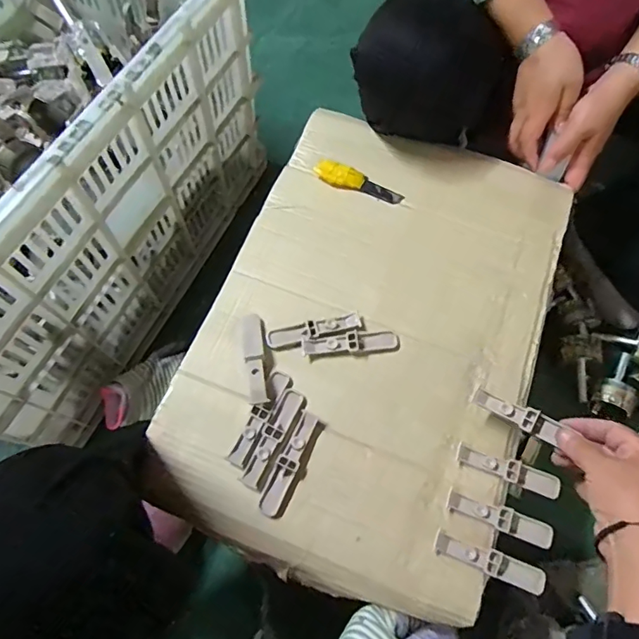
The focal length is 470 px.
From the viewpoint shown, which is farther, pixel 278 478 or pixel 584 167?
pixel 584 167

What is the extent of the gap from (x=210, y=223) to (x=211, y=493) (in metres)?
0.533

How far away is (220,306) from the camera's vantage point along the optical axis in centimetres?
51.1

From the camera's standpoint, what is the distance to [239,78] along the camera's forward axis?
70.9 cm

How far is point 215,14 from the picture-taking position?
58.4cm

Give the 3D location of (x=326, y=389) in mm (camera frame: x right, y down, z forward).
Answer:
(7, 72, 480)

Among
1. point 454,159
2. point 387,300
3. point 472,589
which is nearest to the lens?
point 472,589

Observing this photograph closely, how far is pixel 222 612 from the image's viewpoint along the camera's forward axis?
653 mm

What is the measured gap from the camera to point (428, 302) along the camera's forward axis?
536 mm

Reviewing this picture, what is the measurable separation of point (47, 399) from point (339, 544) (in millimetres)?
438

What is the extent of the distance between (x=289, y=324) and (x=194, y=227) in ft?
1.252

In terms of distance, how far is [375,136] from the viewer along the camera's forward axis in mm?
615

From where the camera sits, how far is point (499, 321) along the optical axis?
51.8 cm

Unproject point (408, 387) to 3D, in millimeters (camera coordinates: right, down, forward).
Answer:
(91, 70, 485)

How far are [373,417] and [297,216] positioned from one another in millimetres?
251

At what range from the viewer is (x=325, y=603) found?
2.152 ft

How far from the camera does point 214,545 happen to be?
27.08 inches

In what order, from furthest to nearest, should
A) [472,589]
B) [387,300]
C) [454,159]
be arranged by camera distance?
1. [454,159]
2. [387,300]
3. [472,589]

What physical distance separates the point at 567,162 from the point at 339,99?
73.2 cm

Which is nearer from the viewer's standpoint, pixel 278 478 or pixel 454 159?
pixel 278 478

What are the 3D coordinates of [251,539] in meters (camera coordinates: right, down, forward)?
(-0.061, 0.199, 0.425)

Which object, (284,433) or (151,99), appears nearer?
(284,433)

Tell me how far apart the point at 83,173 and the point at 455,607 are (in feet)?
1.825
